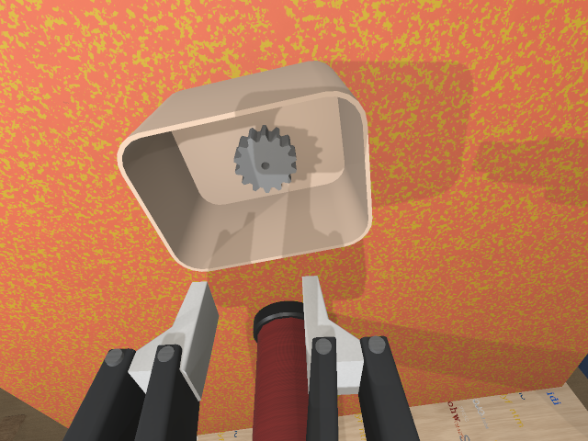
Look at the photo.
Operator: What is the depth value of the spot at (116, 55)?
(A) 32.7 cm
(B) 21.1 cm
(C) 13.6 cm
(D) 8.8 cm
Robot: B
Operator: Which of the two, the spot at (394, 182) or the gear at (267, 152), is further from the camera?
(A) the gear at (267, 152)
(B) the spot at (394, 182)
Robot: B
Operator: Tell me the distance between the camera and the spot at (249, 222).
(A) 25.5 cm
(B) 36.5 cm
Robot: A
Operator: Quick one: depth of the bin at (216, 198)?
(A) 46.9 cm
(B) 28.2 cm
Robot: B
